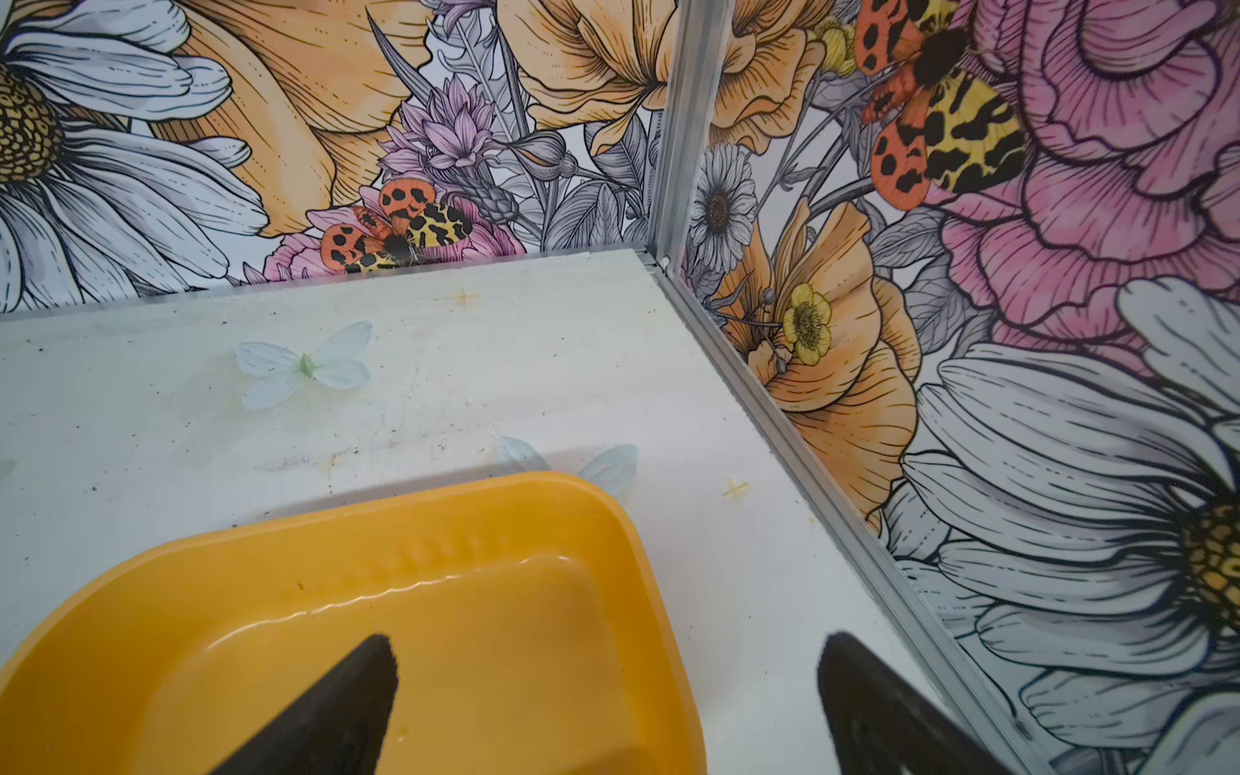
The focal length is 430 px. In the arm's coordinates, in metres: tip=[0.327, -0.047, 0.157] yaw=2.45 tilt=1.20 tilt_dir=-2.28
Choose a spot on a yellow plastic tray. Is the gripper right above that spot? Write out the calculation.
Yellow plastic tray: at (501, 577)
Spot straight below the gripper: (583, 751)
Offset right in the picture ≈ -0.051 m
Offset up in the picture ≈ 0.077 m
Picture right, in the arm's axes = (cos(yaw), sin(yaw)) = (cos(2.45), sin(2.45)) = (-0.770, 0.638)
Picture up, in the arm's axes = (-sin(yaw), cos(yaw)) = (-0.638, -0.770)
Move = offset right × picture right + offset up × picture up = -0.051 × (-0.770, 0.638) + 0.077 × (-0.638, -0.770) = (-0.010, -0.092) m
New position = tip + move = (0.327, -0.047) + (-0.010, -0.092) = (0.317, -0.139) m
Length of the move = √((-0.010)² + (-0.092)²) = 0.093 m
Lined up (within 0.02 m)? 0.093 ≥ 0.02, so no
